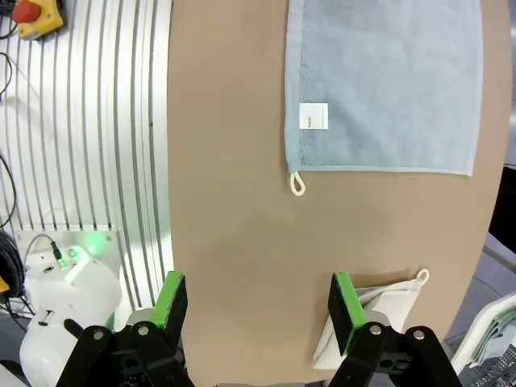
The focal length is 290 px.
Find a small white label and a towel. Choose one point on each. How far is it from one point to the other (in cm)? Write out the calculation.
Small white label: at (312, 113), depth ≈ 33.7 cm
Towel: at (384, 74), depth ≈ 33.4 cm
Difference in the image plane ≈ 11.6 cm
Depth difference = 33.7 - 33.4 = 0.3 cm
Total distance = sqrt(difference in the image plane^2 + depth difference^2) = sqrt(11.6^2 + 0.3^2) = 11.6 cm
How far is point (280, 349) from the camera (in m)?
0.456
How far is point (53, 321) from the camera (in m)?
0.314
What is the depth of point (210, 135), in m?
0.327
